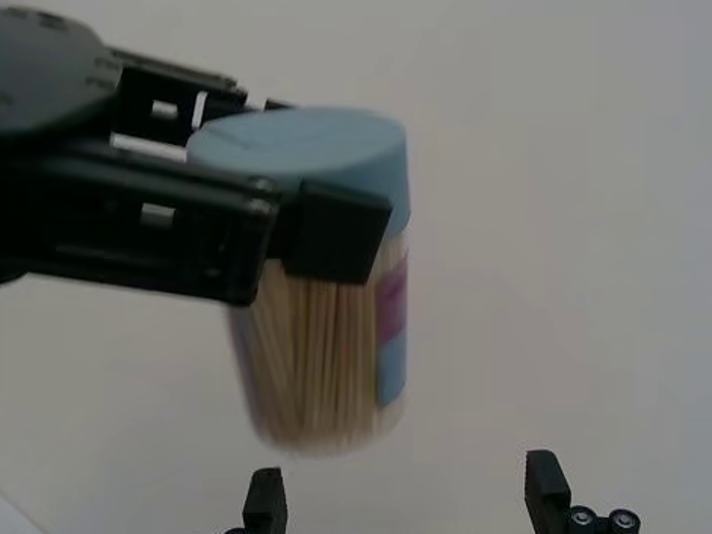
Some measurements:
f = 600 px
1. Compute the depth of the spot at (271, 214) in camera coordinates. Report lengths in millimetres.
About 110 millimetres.
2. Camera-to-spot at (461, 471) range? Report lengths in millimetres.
About 413 millimetres.
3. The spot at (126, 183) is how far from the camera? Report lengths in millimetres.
About 104 millimetres.
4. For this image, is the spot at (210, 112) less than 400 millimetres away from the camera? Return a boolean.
True
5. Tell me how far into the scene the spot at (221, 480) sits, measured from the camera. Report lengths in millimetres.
About 499 millimetres.
